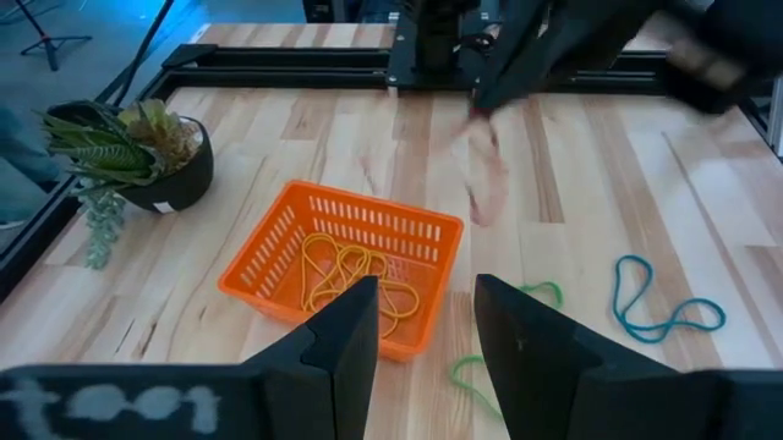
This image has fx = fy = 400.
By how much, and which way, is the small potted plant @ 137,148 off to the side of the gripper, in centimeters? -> I'd say 22.9 centimeters to the left.
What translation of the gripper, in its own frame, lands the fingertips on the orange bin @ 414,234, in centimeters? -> It's 0.6 centimeters to the right, 6.5 centimeters down and 20.9 centimeters forward.
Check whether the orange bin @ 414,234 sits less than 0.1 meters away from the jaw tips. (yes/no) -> No
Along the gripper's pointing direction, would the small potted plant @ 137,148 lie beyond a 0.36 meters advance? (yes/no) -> No
